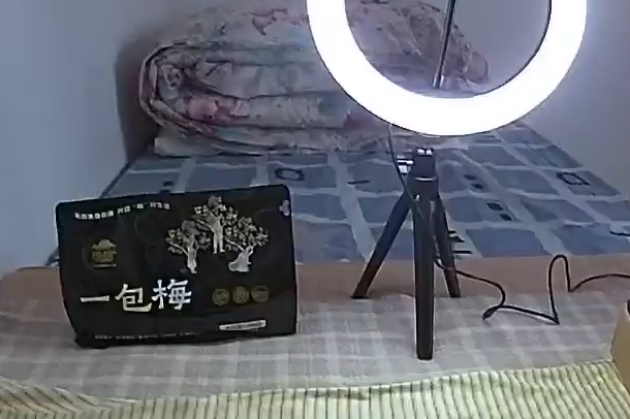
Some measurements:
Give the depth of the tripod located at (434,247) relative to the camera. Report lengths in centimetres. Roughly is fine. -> approx. 63 centimetres
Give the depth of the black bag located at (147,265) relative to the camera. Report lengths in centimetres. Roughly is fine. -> approx. 62 centimetres
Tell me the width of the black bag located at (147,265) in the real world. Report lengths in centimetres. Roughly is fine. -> approx. 15 centimetres
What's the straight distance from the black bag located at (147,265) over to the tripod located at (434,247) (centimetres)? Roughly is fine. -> approx. 29 centimetres
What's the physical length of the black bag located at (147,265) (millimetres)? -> approx. 235 millimetres
